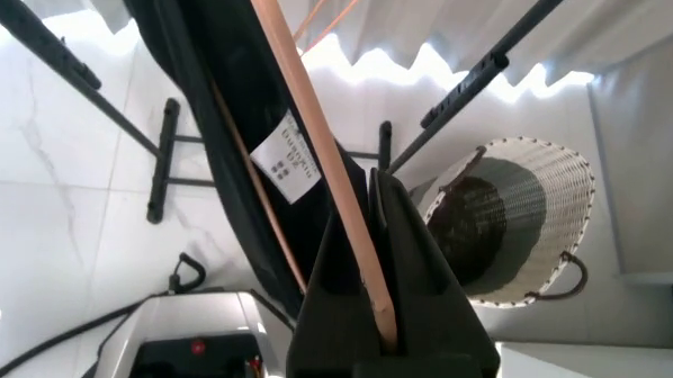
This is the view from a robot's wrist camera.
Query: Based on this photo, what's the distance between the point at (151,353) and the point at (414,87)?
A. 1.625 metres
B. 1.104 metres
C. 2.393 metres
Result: B
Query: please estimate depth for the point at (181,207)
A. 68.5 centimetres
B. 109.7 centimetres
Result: B
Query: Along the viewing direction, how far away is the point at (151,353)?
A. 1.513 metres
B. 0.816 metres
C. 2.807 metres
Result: B
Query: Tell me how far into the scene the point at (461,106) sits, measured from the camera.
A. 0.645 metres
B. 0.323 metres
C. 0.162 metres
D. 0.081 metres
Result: A
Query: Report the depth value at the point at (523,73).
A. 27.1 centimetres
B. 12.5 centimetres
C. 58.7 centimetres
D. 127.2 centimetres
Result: D
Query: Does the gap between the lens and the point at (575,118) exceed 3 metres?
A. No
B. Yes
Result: A
